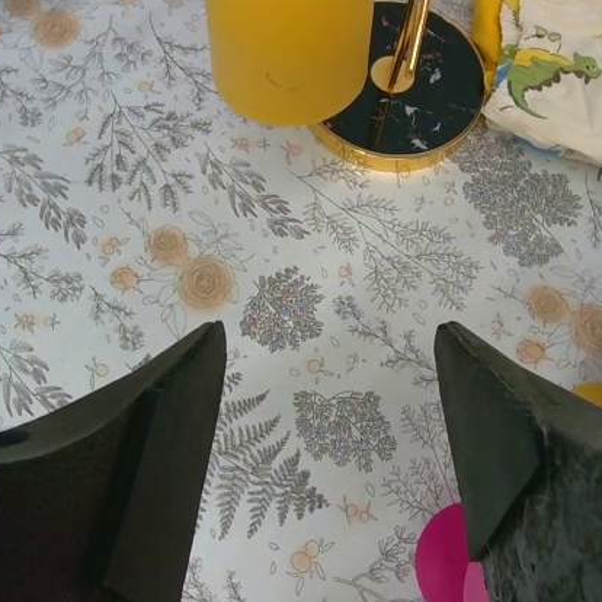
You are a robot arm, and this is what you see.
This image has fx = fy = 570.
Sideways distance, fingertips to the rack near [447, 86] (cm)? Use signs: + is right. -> 9.0
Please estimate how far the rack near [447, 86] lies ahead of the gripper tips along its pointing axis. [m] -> 0.316
